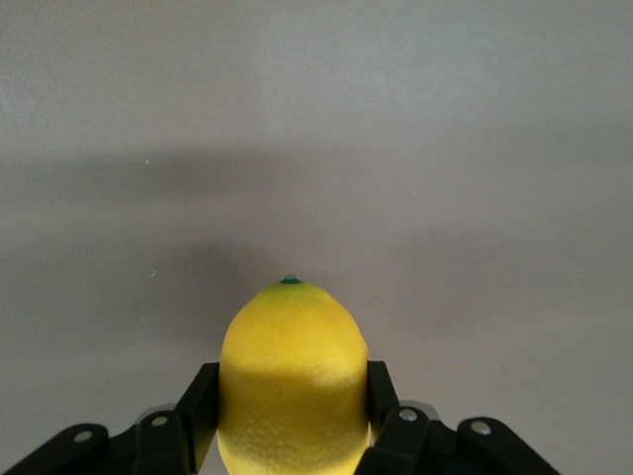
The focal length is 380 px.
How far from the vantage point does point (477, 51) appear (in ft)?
0.813

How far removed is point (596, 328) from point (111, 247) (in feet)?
1.279

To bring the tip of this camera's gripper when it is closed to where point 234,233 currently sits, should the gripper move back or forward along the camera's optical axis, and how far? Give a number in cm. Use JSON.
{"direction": "forward", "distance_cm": 11.3}

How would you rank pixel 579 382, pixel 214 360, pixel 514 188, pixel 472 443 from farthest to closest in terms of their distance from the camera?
pixel 579 382 > pixel 214 360 > pixel 514 188 > pixel 472 443

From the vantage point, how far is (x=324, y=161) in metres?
0.265

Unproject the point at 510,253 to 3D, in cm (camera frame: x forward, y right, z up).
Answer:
(29.1, 14.7, -1.1)

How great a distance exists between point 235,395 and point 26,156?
0.764 ft

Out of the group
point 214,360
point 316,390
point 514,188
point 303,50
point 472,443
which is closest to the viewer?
point 472,443

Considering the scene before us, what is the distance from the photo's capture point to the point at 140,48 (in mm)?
239

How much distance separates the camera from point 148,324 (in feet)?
0.971

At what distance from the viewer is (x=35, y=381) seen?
1.006ft

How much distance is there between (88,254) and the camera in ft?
0.909

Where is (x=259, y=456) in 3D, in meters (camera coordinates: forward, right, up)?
(0.130, -0.020, -0.075)

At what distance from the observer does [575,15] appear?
0.244 m

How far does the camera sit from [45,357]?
301mm

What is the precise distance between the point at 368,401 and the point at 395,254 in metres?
0.158

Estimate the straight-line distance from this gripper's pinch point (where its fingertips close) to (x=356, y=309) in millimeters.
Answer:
142

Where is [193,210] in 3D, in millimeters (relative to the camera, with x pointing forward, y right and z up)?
(271, -89, 20)

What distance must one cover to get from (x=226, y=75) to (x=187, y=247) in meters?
0.122

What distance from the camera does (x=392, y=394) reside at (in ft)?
0.421

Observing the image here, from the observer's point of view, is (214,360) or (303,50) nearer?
(303,50)

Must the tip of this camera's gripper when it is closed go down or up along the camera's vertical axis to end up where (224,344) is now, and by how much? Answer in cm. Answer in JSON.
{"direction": "up", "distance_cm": 1.8}

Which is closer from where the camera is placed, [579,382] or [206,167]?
[206,167]

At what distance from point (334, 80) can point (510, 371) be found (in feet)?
0.905

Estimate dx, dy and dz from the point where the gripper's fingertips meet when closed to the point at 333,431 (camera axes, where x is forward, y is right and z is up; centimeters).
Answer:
(-3.1, 1.6, -0.8)

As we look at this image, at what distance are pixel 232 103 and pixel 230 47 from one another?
0.111 feet

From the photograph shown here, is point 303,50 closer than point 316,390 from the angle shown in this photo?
No
